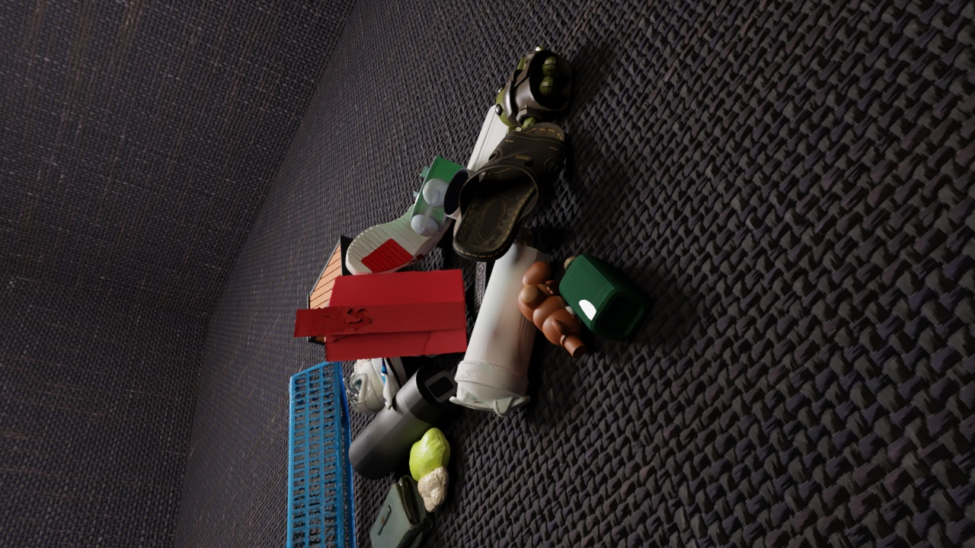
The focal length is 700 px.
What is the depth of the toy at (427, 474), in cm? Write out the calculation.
Opposite edges: (434, 427), (427, 511)
Actual size across the line of sight: about 12.5 cm
Size in pixels = sqrt((434 - 427)^2 + (511 - 427)^2) = 84 px
Distance from the camera = focal length * actual size / size in pixels = 700 * 12.5 / 84 = 104.2 cm
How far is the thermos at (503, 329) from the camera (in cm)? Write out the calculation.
Opposite edges: (527, 246), (486, 410)
Actual size across the line of sight: about 22.3 cm
Size in pixels = sqrt((527 - 486)^2 + (410 - 246)^2) = 169 px
Distance from the camera = focal length * actual size / size in pixels = 700 * 22.3 / 169 = 92.4 cm
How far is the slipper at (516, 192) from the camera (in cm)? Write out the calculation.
Opposite edges: (553, 123), (459, 255)
Actual size across the line of sight: about 22.0 cm
Size in pixels = sqrt((553 - 459)^2 + (255 - 123)^2) = 162 px
Distance from the camera = focal length * actual size / size in pixels = 700 * 22.0 / 162 = 95.1 cm
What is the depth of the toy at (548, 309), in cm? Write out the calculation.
Opposite edges: (530, 266), (579, 357)
Actual size across the line of sight: about 12.5 cm
Size in pixels = sqrt((579 - 530)^2 + (357 - 266)^2) = 103 px
Distance from the camera = focal length * actual size / size in pixels = 700 * 12.5 / 103 = 85.0 cm
